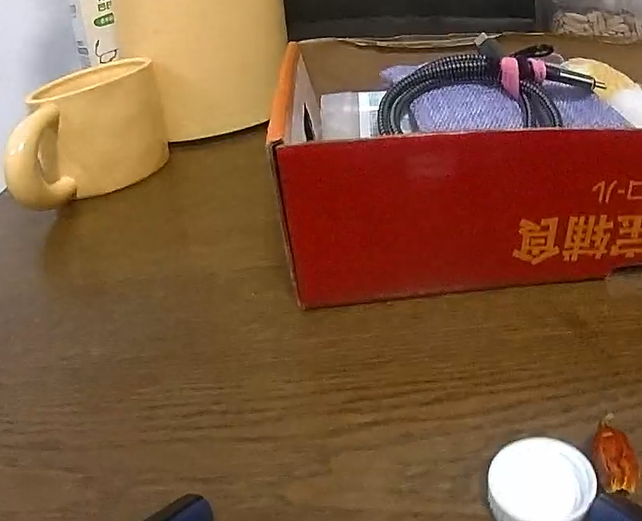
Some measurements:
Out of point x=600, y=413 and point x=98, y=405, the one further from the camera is point x=98, y=405.
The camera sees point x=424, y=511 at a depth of 15.1 cm.
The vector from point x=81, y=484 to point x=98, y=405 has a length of 3.8 cm.
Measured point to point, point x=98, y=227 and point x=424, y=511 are 26.8 cm apart.
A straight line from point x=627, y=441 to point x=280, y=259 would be 17.6 cm long.
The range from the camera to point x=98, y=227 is 34.4 cm.
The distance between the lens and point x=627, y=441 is 14.9 cm.
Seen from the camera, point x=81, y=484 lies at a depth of 17.4 cm.
